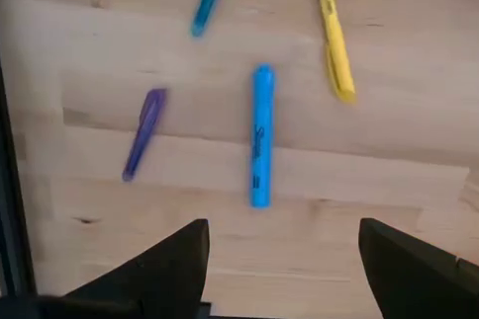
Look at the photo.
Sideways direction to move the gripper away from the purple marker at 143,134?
Right

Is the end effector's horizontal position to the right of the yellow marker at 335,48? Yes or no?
No

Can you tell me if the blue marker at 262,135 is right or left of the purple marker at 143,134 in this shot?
Right

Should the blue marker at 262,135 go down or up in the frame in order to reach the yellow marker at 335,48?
Up

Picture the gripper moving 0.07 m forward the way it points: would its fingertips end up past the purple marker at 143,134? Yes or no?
No

